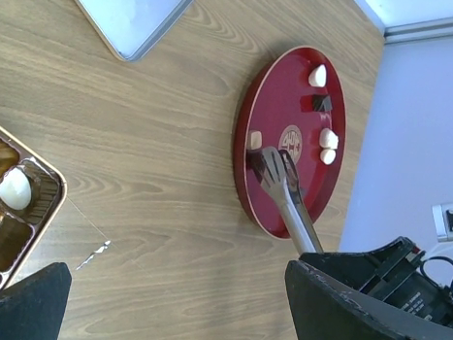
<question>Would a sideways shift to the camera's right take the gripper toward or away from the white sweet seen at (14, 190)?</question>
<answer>Away from.</answer>
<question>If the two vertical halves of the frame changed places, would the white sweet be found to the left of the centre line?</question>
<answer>No.</answer>
